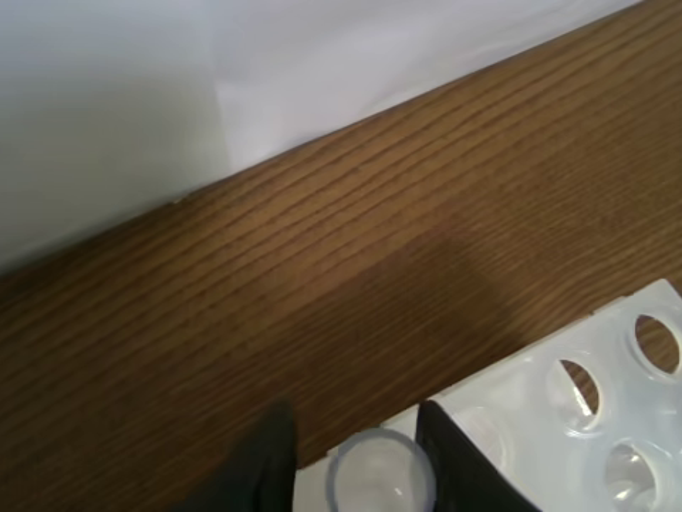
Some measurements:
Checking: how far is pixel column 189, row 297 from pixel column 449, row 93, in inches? 7.4
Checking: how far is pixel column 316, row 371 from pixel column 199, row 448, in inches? 2.2
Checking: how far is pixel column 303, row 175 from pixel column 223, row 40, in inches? 3.2
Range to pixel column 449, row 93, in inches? 10.8
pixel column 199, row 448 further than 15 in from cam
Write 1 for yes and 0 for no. 0
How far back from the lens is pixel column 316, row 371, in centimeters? 20.3
